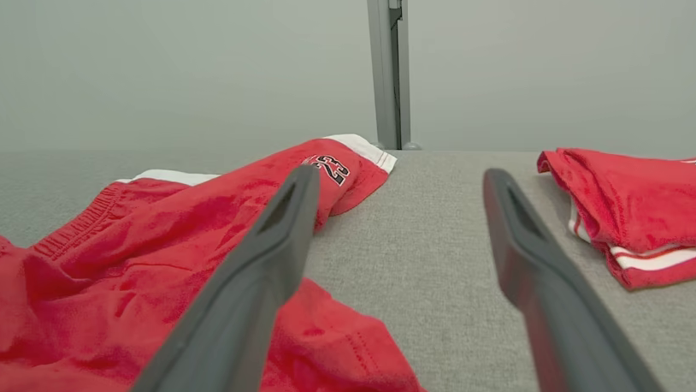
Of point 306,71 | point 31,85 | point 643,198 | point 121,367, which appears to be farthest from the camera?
point 31,85

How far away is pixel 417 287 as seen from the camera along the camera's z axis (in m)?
0.274

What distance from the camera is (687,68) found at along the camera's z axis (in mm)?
586

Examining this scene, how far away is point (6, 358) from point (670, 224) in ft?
1.341

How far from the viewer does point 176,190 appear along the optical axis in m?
0.358

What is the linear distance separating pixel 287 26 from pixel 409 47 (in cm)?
21.5

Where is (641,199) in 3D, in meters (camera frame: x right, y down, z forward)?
(0.215, 0.004, 0.282)

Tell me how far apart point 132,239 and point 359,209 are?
0.548ft

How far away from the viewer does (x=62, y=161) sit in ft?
1.802

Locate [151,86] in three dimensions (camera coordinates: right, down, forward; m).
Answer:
(-0.384, -0.218, 0.860)

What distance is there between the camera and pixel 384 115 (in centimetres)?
77.0

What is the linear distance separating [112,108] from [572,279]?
1.011 m

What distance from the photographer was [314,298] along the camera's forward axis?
0.239m

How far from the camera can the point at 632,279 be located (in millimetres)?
247

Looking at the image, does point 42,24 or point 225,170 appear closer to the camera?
point 225,170

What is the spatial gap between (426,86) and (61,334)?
0.609m

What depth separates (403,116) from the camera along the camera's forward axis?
762 mm

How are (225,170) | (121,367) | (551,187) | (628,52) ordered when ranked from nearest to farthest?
(121,367), (551,187), (225,170), (628,52)

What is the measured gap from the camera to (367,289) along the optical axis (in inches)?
10.98

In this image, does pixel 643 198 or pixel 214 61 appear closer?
pixel 643 198

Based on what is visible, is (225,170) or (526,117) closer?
(225,170)

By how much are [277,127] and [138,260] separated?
55.1 cm

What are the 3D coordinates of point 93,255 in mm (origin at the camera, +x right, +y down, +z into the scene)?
(-169, 39, 307)
